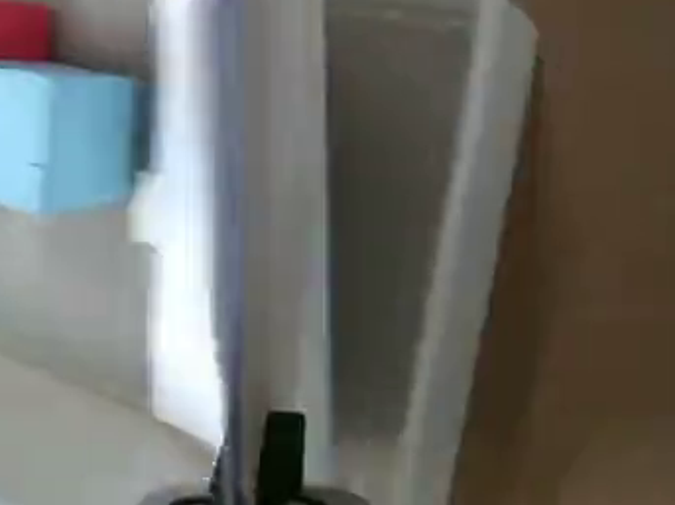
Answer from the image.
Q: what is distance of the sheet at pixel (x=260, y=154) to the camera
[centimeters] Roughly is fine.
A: 12 centimeters
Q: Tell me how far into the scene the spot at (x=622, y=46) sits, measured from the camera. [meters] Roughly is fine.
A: 0.27 meters
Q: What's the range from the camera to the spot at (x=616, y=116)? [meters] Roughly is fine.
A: 0.27 meters
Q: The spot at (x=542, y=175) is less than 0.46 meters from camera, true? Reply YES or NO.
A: YES
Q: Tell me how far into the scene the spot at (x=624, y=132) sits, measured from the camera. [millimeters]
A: 272 millimeters
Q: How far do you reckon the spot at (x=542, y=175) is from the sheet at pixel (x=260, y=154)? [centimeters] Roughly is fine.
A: 19 centimeters
